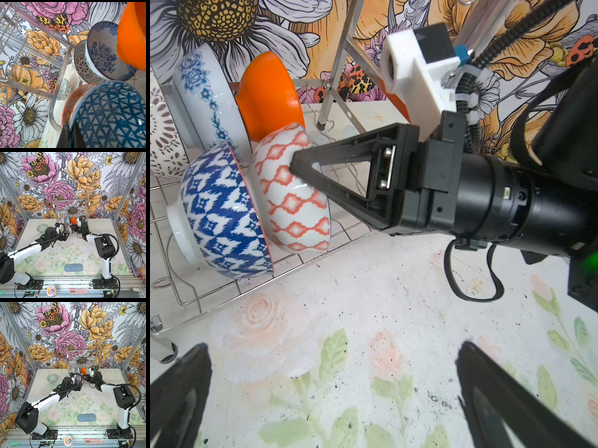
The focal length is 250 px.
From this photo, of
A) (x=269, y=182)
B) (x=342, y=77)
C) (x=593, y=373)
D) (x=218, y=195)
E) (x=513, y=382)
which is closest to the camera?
(x=513, y=382)

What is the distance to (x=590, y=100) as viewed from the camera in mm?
143

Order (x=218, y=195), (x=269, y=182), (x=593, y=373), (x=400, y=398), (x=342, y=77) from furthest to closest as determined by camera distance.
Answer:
(x=342, y=77), (x=593, y=373), (x=400, y=398), (x=269, y=182), (x=218, y=195)

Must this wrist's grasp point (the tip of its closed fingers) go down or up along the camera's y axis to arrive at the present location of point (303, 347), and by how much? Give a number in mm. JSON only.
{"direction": "down", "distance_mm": 76}

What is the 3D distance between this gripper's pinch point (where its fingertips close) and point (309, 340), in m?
0.200

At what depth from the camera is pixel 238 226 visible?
0.158 m

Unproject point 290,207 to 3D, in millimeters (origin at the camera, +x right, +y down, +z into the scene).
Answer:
(-63, -12, 180)

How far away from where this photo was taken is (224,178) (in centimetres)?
15.7

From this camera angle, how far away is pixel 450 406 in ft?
1.021

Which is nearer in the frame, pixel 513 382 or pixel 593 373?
pixel 513 382

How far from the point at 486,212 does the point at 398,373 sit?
213mm

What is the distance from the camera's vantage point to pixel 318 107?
1.593ft

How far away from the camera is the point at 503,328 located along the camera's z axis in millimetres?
408

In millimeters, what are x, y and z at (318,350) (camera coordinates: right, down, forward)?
(-63, 128, 272)

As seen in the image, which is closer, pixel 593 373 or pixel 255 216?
pixel 255 216

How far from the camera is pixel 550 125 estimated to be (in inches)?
6.47

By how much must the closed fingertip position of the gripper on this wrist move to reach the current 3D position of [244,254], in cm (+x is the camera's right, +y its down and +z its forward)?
(-7.6, -2.7, 7.3)

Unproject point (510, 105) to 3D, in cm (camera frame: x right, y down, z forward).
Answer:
(31.1, -26.0, 63.8)

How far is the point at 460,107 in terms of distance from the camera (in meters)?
0.203

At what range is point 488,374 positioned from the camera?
8.7 cm

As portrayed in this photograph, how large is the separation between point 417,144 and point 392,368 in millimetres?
241

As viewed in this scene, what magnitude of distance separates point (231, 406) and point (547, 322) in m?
0.466

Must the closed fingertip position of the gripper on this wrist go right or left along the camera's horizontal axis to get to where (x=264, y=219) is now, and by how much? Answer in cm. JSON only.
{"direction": "left", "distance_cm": 7.2}

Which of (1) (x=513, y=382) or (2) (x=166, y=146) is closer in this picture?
(1) (x=513, y=382)

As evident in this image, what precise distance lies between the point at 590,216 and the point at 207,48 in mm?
322

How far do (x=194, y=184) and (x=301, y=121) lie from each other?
0.143 m

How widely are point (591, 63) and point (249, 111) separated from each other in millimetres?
271
